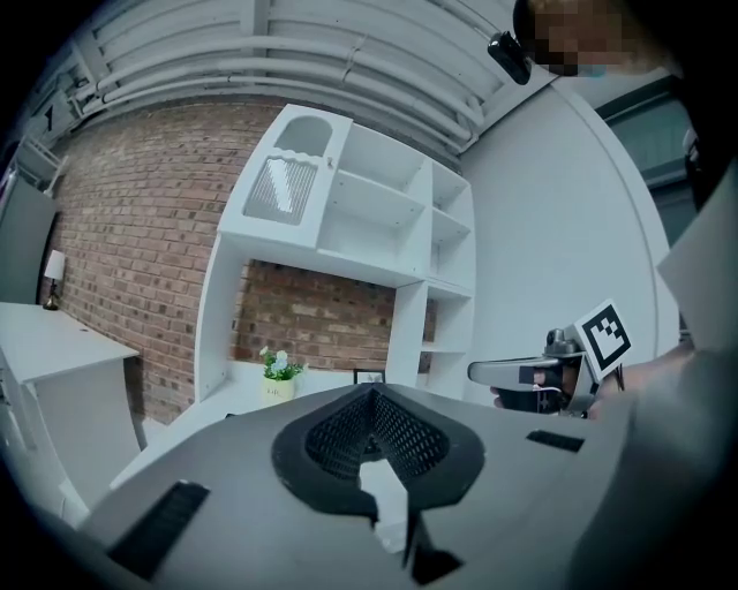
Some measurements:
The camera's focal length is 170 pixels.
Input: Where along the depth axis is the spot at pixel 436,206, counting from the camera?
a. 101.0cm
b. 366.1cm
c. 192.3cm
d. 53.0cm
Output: a
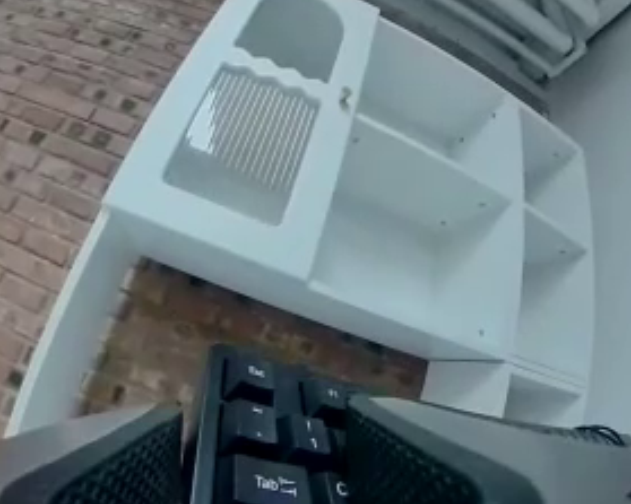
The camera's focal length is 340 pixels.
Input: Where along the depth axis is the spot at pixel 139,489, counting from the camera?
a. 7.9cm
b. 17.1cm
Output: a
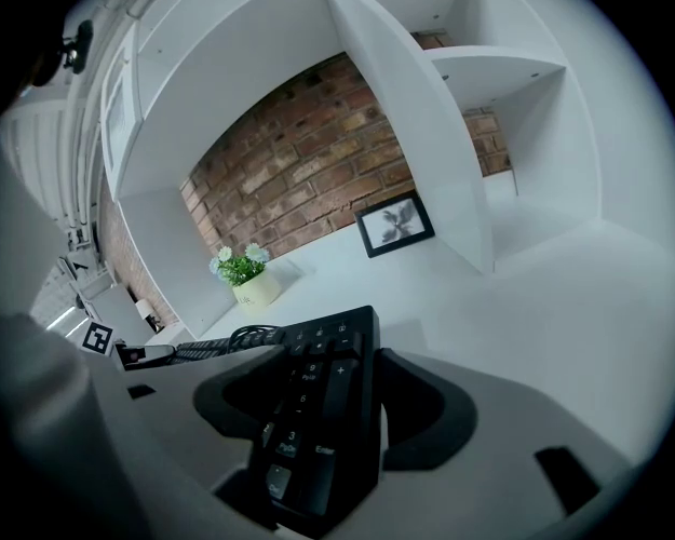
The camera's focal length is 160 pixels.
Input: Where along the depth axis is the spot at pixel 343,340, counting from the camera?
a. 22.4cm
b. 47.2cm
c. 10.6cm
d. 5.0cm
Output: c
